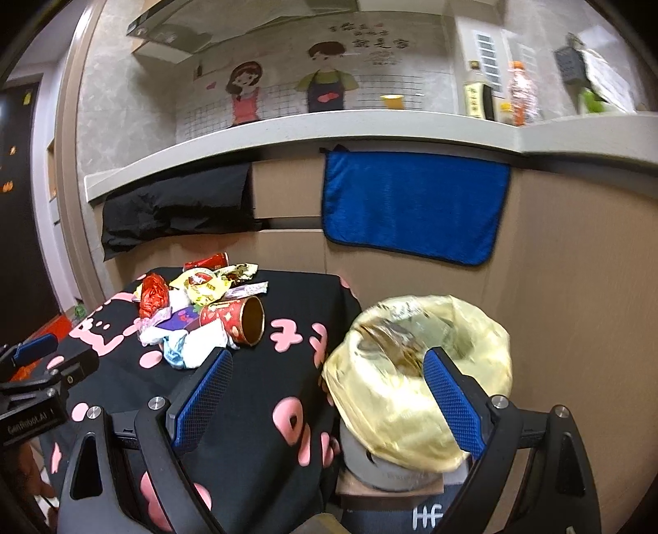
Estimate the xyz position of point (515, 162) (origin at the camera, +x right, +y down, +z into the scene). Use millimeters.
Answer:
(375, -232, 364)

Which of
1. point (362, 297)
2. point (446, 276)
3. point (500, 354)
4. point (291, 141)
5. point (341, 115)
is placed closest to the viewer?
point (500, 354)

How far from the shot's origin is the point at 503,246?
44.0cm

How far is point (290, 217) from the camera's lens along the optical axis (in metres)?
0.53

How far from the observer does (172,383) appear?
27.7 centimetres

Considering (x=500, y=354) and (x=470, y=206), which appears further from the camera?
(x=470, y=206)

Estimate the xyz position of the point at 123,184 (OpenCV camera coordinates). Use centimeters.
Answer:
(-62.7, -29.2, 55.3)

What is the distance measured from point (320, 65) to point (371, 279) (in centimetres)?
94.7

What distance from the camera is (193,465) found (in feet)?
0.58

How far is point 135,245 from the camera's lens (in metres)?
0.64

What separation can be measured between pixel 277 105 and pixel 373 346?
106.9 centimetres

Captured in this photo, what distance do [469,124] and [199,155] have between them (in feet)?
1.85

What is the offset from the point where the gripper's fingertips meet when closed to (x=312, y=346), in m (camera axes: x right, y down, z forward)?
(-0.022, 0.060, 0.218)

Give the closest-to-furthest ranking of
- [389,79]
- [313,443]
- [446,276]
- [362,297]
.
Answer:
[313,443] → [446,276] → [362,297] → [389,79]

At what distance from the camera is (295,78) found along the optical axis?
834 mm

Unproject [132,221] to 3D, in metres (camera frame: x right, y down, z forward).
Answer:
(-0.593, -0.175, 0.591)

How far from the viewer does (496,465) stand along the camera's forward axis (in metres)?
0.04

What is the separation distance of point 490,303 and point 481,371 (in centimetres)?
33.0

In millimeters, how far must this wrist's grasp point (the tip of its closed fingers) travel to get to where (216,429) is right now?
198

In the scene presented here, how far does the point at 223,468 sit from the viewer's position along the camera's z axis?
0.18 metres

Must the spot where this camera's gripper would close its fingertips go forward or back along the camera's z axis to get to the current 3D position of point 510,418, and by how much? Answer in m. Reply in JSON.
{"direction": "back", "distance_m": 0.074}

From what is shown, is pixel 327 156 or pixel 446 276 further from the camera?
pixel 446 276

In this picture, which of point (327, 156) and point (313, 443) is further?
point (327, 156)

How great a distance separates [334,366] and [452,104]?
1052mm

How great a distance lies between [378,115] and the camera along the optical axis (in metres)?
0.38

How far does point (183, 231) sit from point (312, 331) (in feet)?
1.42

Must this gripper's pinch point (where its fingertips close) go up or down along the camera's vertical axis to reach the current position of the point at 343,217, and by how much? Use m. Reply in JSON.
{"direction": "up", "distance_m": 0.157}
